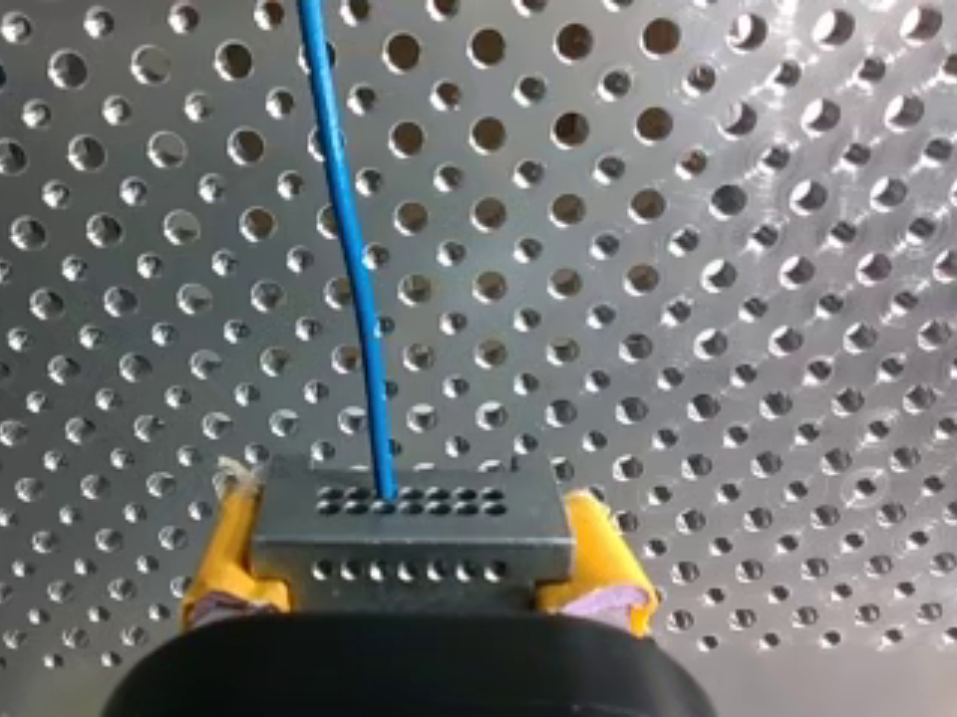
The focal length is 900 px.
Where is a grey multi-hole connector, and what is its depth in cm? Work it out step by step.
Position in the image: (453, 548)
Edge pixels: (255, 532), (572, 540)
Span in the image = sqrt((572 - 255)**2 + (540 - 532)**2) = 317 px
Real span ~ 4.4 cm
Distance = focal length * real span / span in the image = 900 * 4.4 / 317 = 12.5 cm
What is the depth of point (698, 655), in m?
0.302
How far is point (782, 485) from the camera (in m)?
0.270
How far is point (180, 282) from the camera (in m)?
0.242
